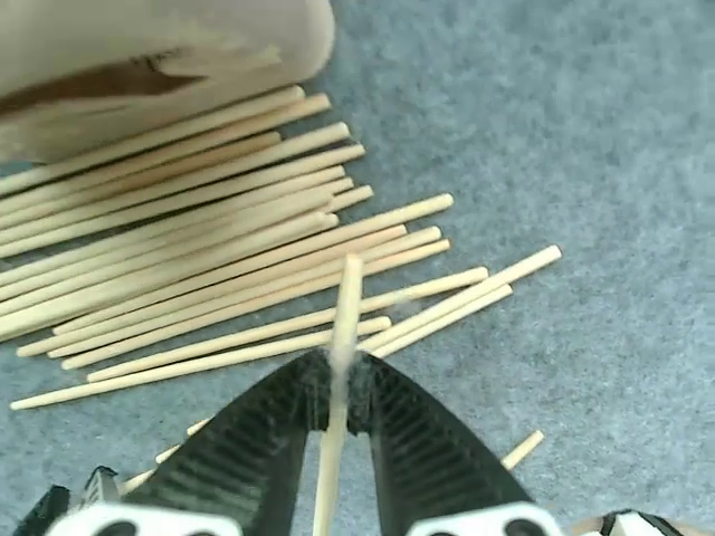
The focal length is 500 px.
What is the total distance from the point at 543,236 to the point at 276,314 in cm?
11.9

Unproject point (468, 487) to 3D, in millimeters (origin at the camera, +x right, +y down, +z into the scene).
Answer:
(16, 37, 85)

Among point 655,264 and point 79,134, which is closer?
point 79,134

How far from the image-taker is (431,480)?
0.087 metres

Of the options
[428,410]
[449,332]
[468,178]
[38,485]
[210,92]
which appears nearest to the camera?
[428,410]

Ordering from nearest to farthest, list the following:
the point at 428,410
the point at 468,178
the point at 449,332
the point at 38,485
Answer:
the point at 428,410
the point at 468,178
the point at 449,332
the point at 38,485

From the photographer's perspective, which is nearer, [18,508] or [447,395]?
[447,395]

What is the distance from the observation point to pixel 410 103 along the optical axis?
19.1 cm

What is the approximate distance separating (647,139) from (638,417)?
0.125 meters

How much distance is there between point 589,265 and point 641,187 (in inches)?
1.42

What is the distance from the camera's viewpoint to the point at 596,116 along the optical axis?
0.189 metres

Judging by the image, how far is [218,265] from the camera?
8.42 inches

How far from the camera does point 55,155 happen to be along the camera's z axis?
0.194 metres

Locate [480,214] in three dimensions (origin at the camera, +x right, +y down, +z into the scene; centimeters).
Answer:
(4.5, -2.2, 20.5)

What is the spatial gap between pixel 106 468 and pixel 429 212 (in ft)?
0.676

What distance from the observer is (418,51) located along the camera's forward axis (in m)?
0.184

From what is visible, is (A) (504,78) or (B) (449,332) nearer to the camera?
(A) (504,78)

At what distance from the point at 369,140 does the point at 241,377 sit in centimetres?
12.6

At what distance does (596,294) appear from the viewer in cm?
21.3

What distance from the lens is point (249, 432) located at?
9.5cm

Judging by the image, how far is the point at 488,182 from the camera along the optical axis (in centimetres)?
20.0

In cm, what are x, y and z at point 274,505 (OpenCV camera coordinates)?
(-1.5, 3.8, 8.1)
